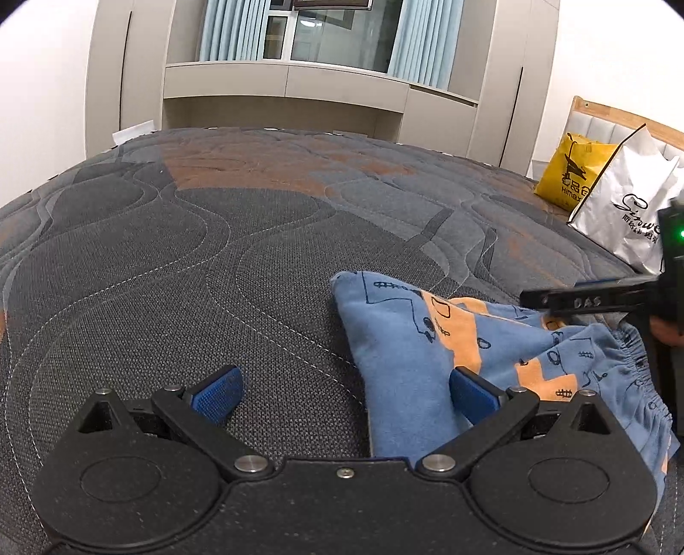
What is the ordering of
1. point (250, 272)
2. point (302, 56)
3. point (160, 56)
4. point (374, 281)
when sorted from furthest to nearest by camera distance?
point (302, 56)
point (160, 56)
point (250, 272)
point (374, 281)

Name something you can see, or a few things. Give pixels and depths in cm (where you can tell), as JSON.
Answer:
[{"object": "yellow bag", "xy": [568, 175], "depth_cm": 74.0}, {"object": "white shopping bag", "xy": [629, 213]}]

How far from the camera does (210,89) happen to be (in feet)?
4.446

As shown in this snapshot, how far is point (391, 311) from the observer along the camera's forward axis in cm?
15.3

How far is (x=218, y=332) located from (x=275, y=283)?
0.229 ft

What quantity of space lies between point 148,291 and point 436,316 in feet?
0.669

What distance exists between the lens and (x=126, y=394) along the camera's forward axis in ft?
0.438

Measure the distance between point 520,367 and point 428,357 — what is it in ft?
0.207

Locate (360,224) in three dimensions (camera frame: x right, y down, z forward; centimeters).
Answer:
(1.7, -8.0, 37.3)

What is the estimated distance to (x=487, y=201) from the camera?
0.649 m

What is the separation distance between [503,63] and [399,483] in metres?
2.281

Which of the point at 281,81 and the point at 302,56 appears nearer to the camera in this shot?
the point at 281,81

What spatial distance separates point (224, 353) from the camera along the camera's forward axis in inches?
6.91

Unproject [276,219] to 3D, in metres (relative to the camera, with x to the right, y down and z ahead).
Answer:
(-0.080, -0.084, 0.355)

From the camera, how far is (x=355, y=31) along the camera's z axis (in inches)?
72.86

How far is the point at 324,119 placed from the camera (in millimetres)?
1775

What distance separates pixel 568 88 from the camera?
53.70 inches

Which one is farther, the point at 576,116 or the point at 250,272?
the point at 576,116
